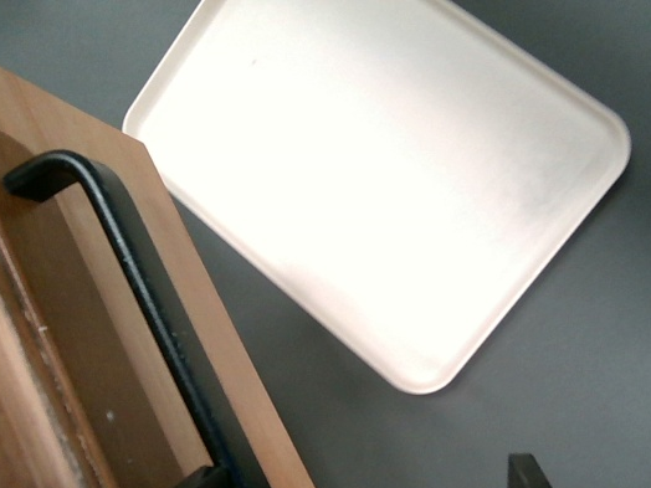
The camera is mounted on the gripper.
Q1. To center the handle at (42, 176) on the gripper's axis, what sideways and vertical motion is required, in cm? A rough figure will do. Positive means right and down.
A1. (-11, -9)

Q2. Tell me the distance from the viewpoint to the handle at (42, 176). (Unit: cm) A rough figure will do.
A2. 16

